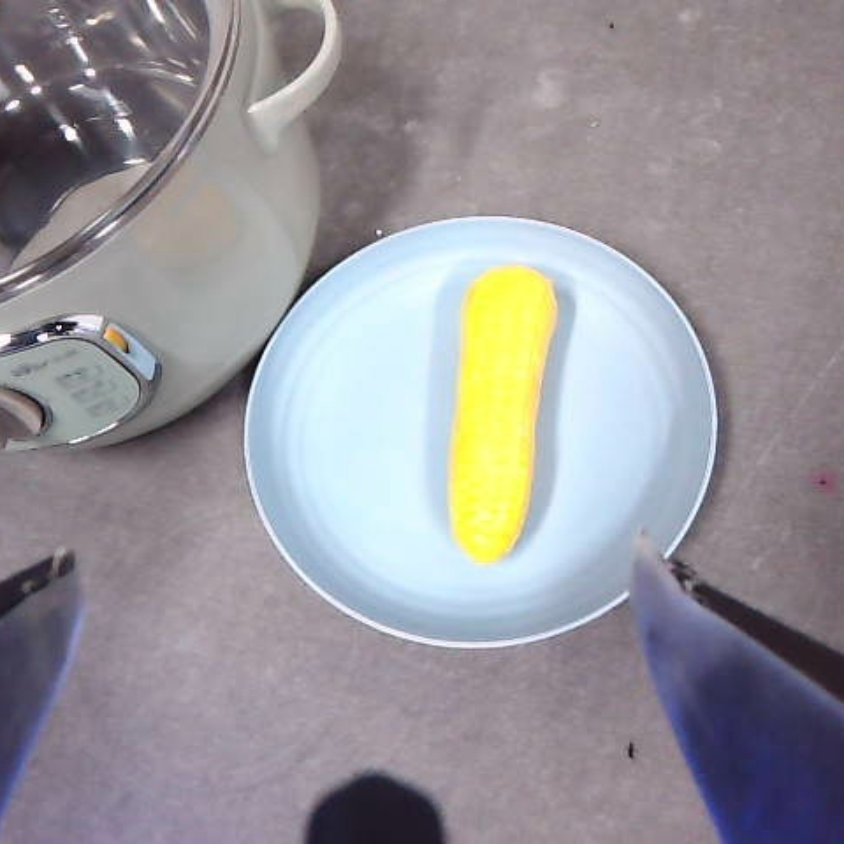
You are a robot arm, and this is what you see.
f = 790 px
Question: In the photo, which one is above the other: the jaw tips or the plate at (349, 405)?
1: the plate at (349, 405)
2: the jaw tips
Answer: 1: the plate at (349, 405)

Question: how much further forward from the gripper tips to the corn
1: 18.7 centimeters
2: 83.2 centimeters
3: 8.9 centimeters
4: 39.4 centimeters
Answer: 1: 18.7 centimeters

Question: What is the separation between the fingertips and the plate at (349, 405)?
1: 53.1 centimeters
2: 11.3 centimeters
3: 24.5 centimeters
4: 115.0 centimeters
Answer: 3: 24.5 centimeters

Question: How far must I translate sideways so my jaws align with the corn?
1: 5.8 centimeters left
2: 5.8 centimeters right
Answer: 2: 5.8 centimeters right

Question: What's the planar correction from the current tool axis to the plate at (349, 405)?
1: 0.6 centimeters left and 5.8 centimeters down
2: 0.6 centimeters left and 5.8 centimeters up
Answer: 1: 0.6 centimeters left and 5.8 centimeters down

